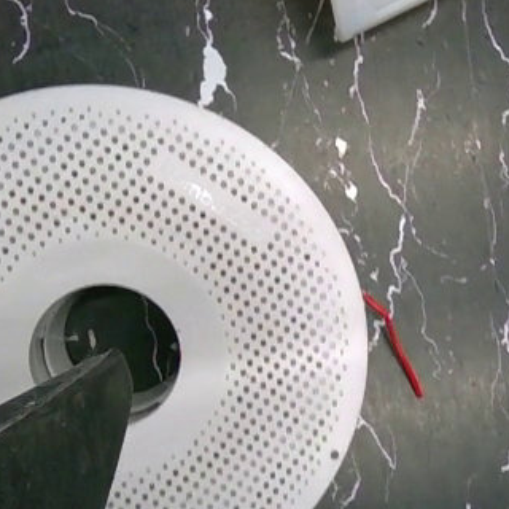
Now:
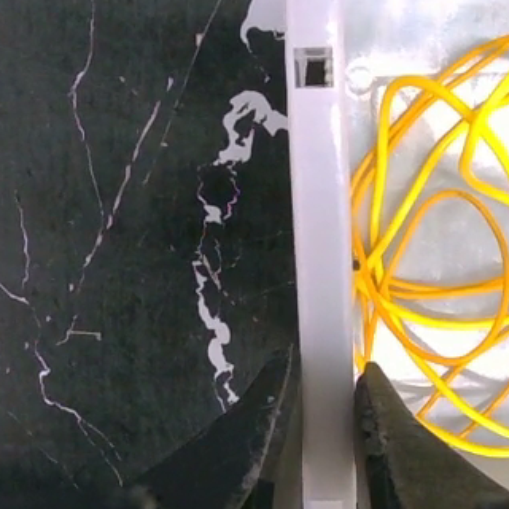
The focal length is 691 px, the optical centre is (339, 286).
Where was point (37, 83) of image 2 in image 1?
out of view
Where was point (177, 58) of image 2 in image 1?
out of view
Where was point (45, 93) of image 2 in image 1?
out of view
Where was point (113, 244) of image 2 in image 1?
out of view
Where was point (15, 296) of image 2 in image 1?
out of view
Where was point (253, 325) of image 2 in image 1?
out of view
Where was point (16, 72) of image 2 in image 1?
out of view
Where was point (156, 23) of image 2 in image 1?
out of view
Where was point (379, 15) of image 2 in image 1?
out of view
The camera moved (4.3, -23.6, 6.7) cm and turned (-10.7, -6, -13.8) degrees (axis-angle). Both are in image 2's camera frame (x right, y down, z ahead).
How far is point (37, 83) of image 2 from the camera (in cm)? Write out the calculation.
Same point in image 1: out of view, so can't triangulate
Estimated depth ≈ 19.1 cm
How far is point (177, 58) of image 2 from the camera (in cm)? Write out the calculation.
Same point in image 1: out of view, so can't triangulate
Estimated depth ≈ 19.1 cm
